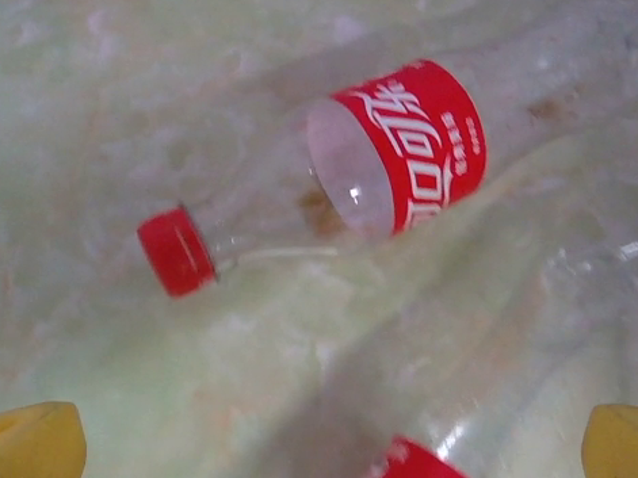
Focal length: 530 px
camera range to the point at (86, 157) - 22.9cm
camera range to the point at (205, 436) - 20.2cm
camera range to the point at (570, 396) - 23.2cm
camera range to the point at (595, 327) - 23.5cm
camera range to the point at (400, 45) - 27.8cm
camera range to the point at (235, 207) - 18.4cm
